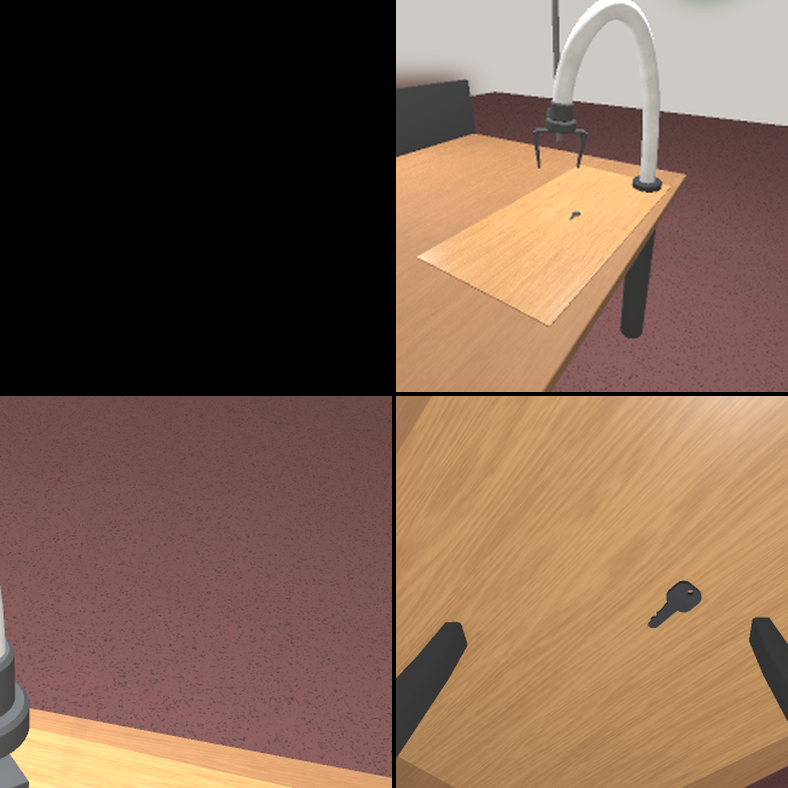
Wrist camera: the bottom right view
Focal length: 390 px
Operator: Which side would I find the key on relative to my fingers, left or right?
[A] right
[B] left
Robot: [A] right
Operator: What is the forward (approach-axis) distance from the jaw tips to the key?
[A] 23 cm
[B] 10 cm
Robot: [B] 10 cm
